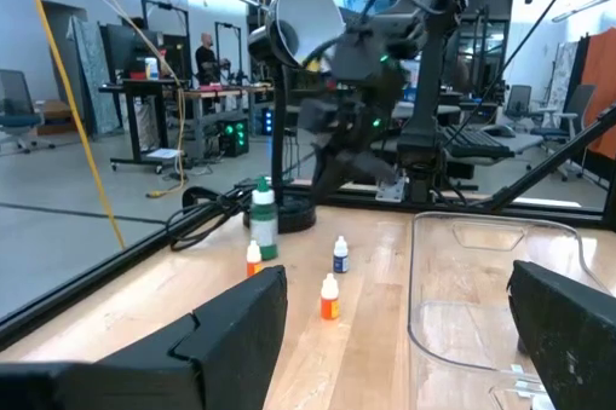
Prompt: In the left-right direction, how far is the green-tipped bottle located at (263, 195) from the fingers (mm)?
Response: 139 mm to the left or so.

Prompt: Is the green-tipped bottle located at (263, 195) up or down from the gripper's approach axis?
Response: Move down.

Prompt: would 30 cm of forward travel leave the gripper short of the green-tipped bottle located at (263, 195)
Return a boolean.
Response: True

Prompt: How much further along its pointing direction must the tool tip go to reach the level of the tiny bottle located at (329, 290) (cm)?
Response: Approximately 27.6 cm.

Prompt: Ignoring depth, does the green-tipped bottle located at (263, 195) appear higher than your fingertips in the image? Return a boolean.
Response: True.

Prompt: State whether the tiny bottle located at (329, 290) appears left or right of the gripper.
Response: Confirmed: left.

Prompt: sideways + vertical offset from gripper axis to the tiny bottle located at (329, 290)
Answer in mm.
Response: It's 43 mm to the left and 180 mm down.

